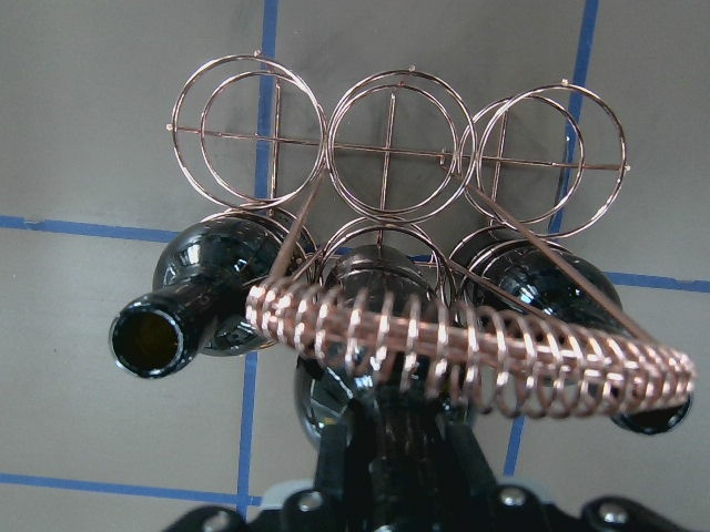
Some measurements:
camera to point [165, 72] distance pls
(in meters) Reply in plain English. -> The camera is separated from point [165, 72] by 0.389m.
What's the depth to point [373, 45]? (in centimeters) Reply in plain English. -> Point [373, 45] lies at roughly 38.5cm from the camera.
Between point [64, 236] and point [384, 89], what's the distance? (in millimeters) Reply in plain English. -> The direct distance between point [64, 236] and point [384, 89] works out to 283mm.
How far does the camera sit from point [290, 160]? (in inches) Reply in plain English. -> From where the picture was taken, point [290, 160] is about 15.9in away.
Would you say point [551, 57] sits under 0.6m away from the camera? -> yes
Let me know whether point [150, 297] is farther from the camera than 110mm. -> yes
